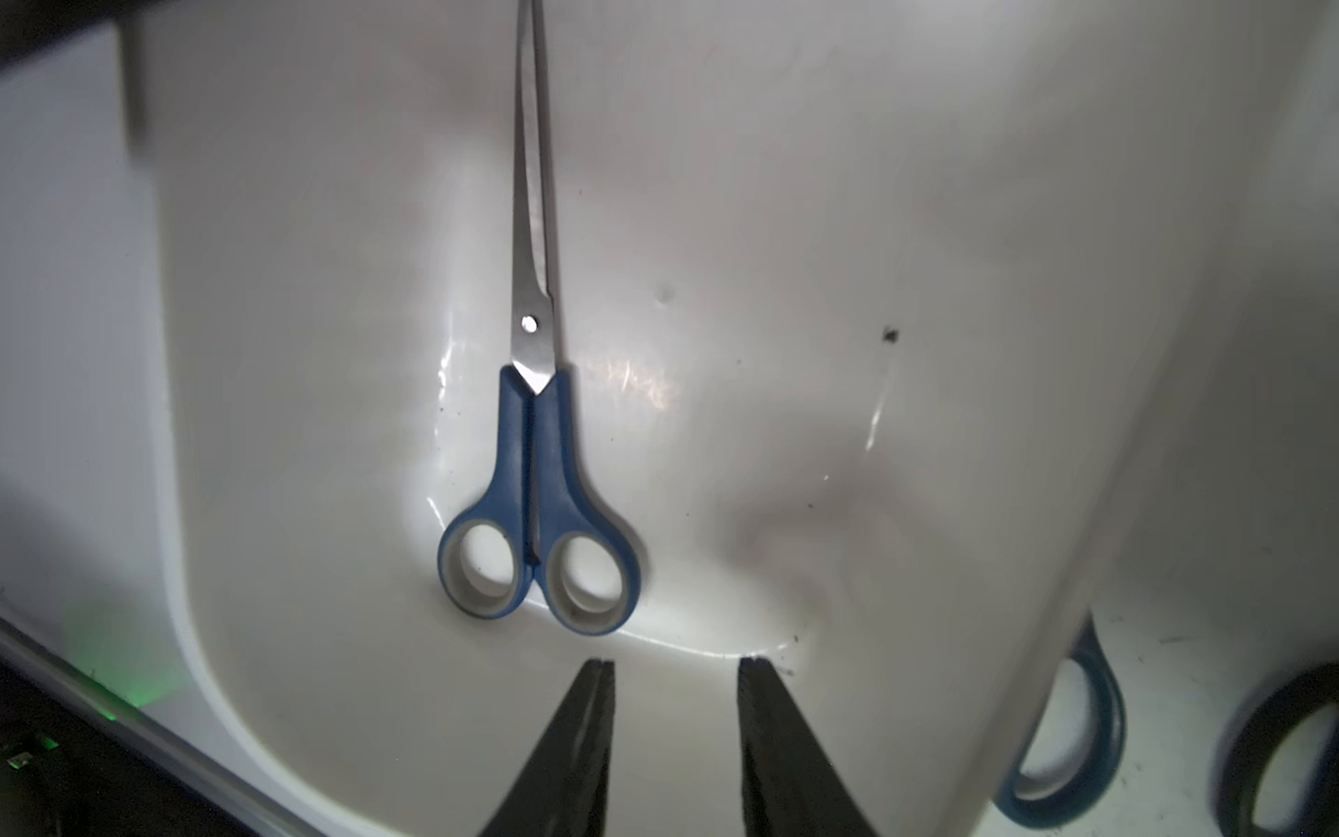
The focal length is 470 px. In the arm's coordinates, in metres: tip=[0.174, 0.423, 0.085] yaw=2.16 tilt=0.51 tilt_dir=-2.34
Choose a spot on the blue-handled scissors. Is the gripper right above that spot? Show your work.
Blue-handled scissors: at (546, 515)
Going straight down, the gripper lands at: (691, 583)
Error right in the image ≈ -0.047 m
Error up in the image ≈ 0.021 m
Image right, in the arm's axes = (cos(yaw), sin(yaw)) = (cos(2.16), sin(2.16)) = (-0.556, 0.831)
Image up, in the arm's axes = (-sin(yaw), cos(yaw)) = (-0.831, -0.556)
Move = error right · image right + error up · image up = -0.047 · (-0.556, 0.831) + 0.021 · (-0.831, -0.556) = (0.009, -0.051) m
Goal = tip + move = (0.174, 0.423) + (0.009, -0.051) = (0.183, 0.372) m
Distance to move = √(0.009² + (-0.051)²) = 0.052 m
Lined up (within 0.02 m)? 0.052 ≥ 0.02, so no
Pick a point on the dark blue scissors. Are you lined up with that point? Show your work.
Dark blue scissors: at (1095, 777)
Going straight down, the gripper lands at: (691, 583)
Error right in the image ≈ 0.128 m
Error up in the image ≈ -0.053 m
Image right, in the arm's axes = (cos(yaw), sin(yaw)) = (cos(2.16), sin(2.16)) = (-0.556, 0.831)
Image up, in the arm's axes = (-sin(yaw), cos(yaw)) = (-0.831, -0.556)
Move = error right · image right + error up · image up = 0.128 · (-0.556, 0.831) + (-0.053) · (-0.831, -0.556) = (-0.027, 0.136) m
Goal = tip + move = (0.174, 0.423) + (-0.027, 0.136) = (0.147, 0.559) m
Distance to move = √((-0.027)² + 0.136²) = 0.139 m
Lined up (within 0.02 m)? 0.139 ≥ 0.02, so no
